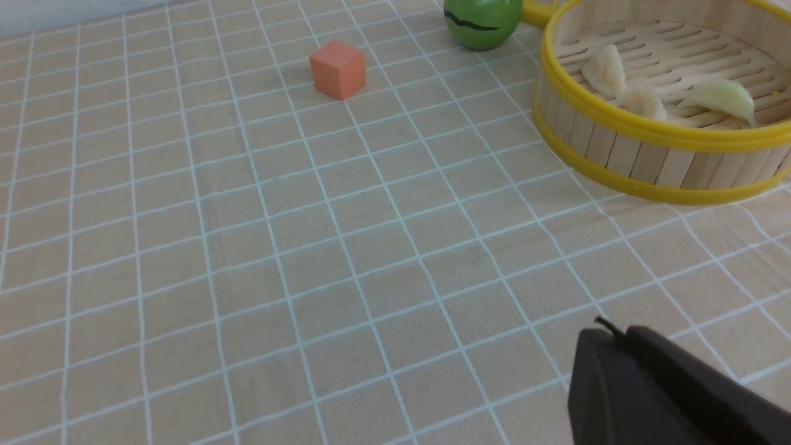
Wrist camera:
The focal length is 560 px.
If things can only be pushed leftward in the camera's view, which of the steamer or the orange cube at pixel 338,59 should be pushed to widen the gap between them?
Answer:
The orange cube.
Which direction word would mislead someone about where the orange cube at pixel 338,59 is relative to the steamer, right or left?
Answer:
Right.
Reading the image from its top edge downward, does the orange cube at pixel 338,59 come before the steamer?
Answer:
Yes.
